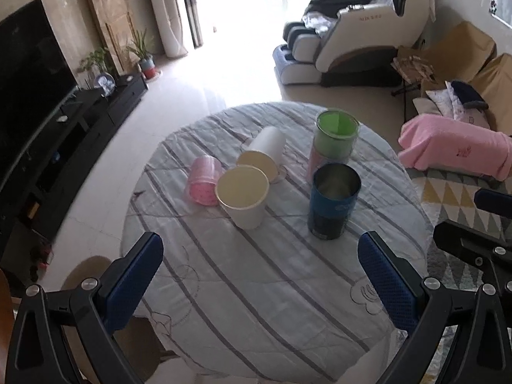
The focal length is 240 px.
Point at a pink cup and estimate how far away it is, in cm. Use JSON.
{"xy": [205, 179], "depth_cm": 36.4}
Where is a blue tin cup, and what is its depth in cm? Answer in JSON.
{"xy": [333, 201], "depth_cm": 27.5}
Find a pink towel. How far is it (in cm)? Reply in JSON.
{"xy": [456, 150], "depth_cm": 70.1}
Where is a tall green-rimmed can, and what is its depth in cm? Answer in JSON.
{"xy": [335, 139], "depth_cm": 31.4}
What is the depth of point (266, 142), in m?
0.406
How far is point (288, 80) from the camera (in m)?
1.844
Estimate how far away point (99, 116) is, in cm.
144.3
